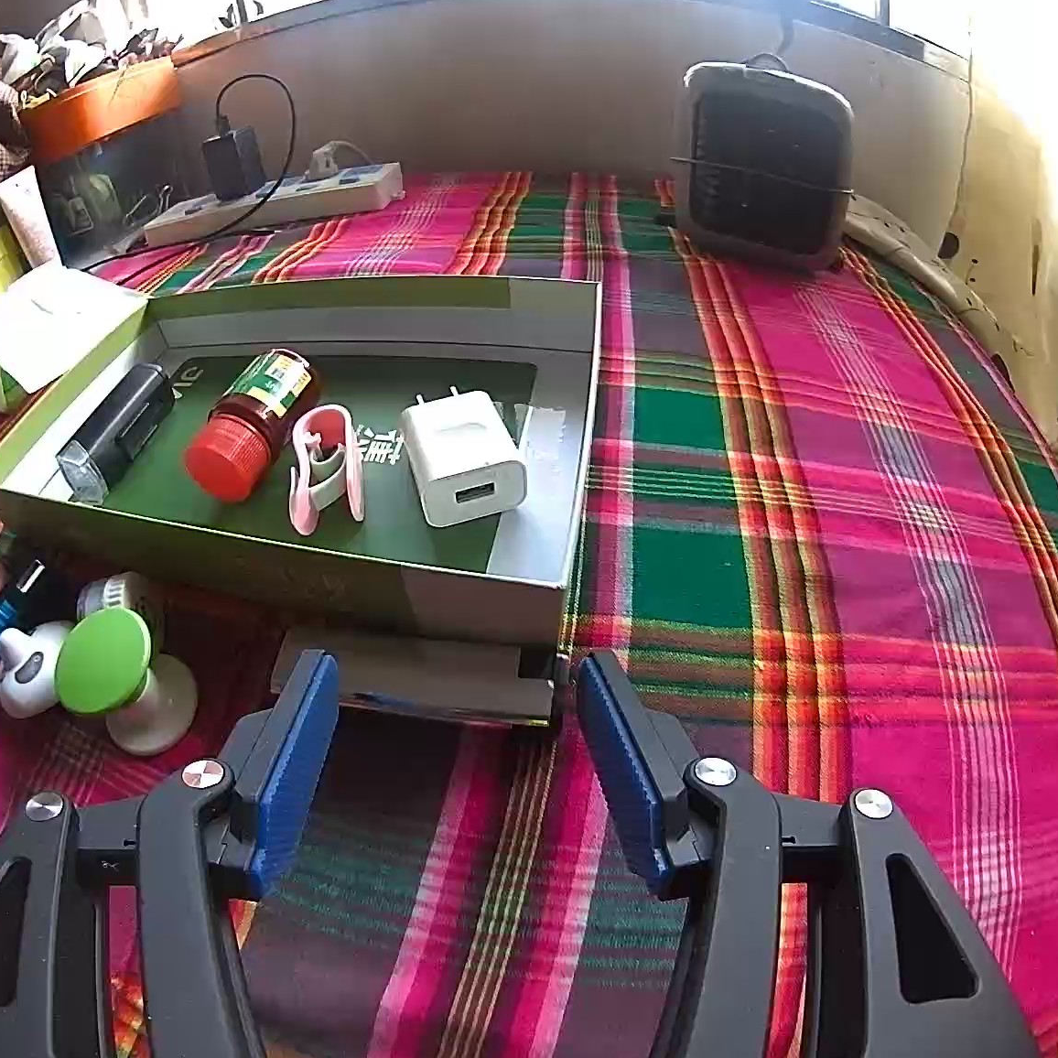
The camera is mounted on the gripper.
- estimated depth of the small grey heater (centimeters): 25.4
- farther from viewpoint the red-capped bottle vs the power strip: power strip
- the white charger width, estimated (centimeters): 3.3
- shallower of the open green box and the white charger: white charger
